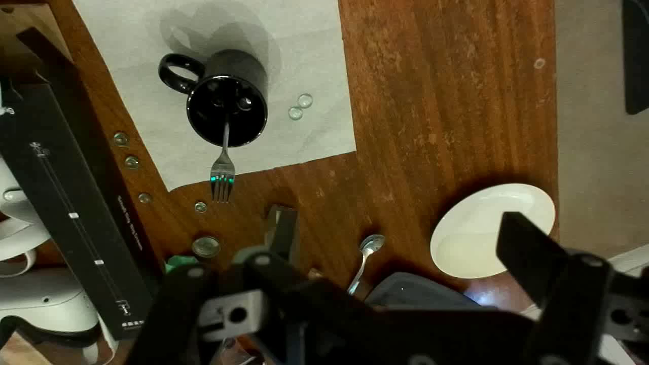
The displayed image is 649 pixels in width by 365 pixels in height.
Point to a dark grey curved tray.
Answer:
(421, 294)

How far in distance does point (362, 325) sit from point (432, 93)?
47.4 centimetres

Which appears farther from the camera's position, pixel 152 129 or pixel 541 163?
pixel 541 163

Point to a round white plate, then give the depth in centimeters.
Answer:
(464, 243), 67.5 centimeters

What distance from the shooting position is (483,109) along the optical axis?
1.749 feet

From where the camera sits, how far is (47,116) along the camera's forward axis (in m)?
0.393

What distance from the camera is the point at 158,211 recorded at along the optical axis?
0.556 metres

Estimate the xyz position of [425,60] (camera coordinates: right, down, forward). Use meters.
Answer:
(0.127, -0.159, 0.480)

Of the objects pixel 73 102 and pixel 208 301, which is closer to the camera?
pixel 208 301

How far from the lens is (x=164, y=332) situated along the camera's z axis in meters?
0.084

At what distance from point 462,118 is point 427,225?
0.670 ft

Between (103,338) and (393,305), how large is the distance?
0.516 meters

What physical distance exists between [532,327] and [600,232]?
2.227 metres

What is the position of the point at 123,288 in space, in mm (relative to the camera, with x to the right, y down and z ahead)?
(-299, 154, 546)

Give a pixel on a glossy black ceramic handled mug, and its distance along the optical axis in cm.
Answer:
(230, 90), 42.8 cm

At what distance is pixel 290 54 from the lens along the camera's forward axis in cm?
45.4

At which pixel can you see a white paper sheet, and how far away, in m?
(314, 50), 0.456 m

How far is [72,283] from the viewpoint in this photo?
55.4cm

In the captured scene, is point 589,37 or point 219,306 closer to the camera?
point 219,306

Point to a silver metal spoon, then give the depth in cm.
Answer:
(371, 245), 63.4 cm

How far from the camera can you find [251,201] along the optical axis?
57.0 cm

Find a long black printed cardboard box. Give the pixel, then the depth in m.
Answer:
[76, 203], 0.454 m

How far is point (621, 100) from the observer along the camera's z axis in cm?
143.4
